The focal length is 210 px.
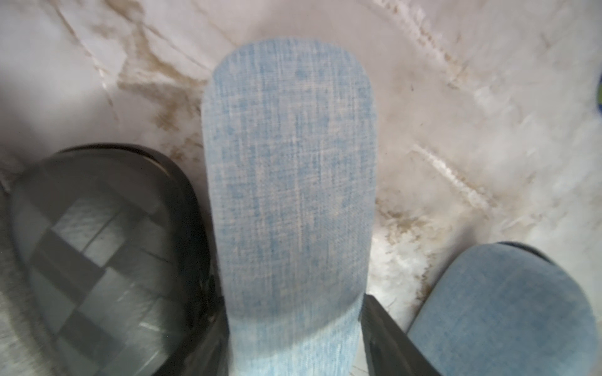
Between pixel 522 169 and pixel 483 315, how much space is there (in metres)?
0.08

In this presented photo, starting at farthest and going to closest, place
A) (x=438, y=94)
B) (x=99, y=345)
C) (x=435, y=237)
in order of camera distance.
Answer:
(x=435, y=237), (x=438, y=94), (x=99, y=345)

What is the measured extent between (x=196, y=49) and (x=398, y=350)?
0.405 feet

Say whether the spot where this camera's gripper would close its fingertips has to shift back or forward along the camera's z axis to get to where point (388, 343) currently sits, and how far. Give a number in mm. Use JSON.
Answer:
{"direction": "back", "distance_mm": 25}

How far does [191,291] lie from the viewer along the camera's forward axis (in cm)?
8.2

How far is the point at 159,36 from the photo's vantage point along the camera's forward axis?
0.271 feet

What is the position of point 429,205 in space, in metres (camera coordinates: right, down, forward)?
(0.073, 0.009, 0.117)

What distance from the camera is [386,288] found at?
131 millimetres

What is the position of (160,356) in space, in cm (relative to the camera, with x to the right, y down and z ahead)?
(-5.1, 5.9, 7.9)

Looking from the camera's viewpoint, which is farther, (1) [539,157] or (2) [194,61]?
(1) [539,157]

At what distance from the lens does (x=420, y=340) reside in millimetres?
126

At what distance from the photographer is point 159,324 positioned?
76 millimetres

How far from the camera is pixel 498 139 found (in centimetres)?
11.0

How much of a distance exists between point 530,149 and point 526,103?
24mm

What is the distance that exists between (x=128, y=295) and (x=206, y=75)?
0.271ft

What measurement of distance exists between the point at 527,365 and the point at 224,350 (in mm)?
117

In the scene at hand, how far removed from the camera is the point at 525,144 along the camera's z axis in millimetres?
113

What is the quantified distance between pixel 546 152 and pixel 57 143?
239mm

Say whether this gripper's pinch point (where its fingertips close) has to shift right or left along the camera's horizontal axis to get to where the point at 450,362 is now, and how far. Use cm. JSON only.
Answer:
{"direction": "right", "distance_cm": 7.6}

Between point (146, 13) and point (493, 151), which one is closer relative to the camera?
point (146, 13)

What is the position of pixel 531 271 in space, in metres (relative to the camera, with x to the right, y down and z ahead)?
(0.099, 0.033, 0.089)

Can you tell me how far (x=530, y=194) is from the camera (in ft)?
0.40

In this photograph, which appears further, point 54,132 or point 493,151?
point 493,151

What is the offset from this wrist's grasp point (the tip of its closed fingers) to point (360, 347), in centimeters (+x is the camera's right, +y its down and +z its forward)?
(4.2, 5.0, 4.7)

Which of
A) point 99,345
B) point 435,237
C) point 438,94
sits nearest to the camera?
point 99,345

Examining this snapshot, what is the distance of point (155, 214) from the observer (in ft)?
0.24

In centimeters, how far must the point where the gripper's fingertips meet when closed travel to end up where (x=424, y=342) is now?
8.6
